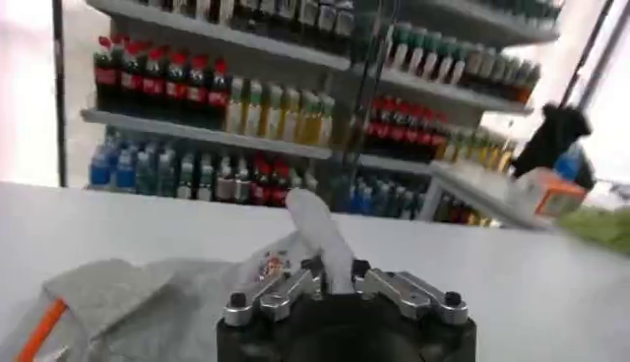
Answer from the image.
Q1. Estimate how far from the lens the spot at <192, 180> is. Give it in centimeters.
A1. The depth is 127.8 cm.

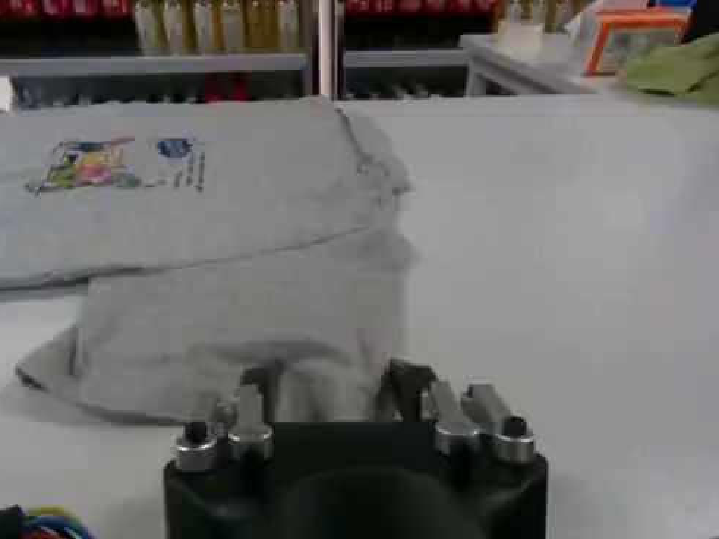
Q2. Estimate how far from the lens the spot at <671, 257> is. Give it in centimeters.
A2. The depth is 33.6 cm.

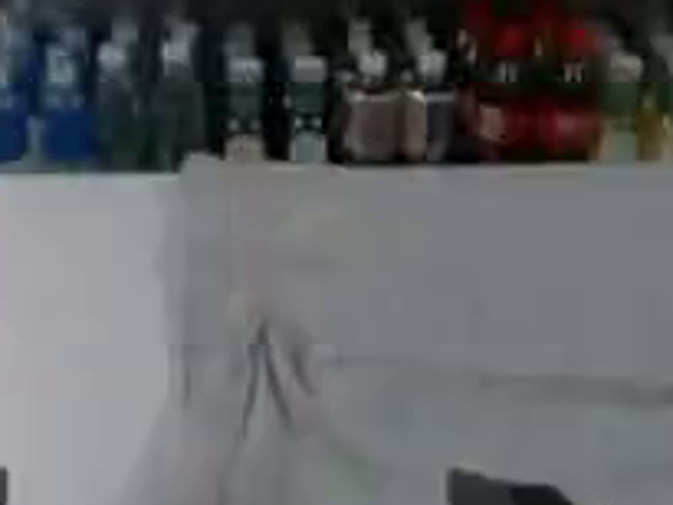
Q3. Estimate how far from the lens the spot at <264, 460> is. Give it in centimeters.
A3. The depth is 30.4 cm.

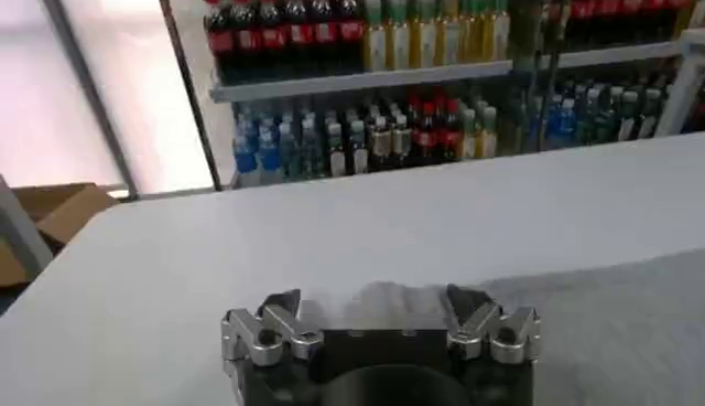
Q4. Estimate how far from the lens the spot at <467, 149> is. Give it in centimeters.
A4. The depth is 121.4 cm.

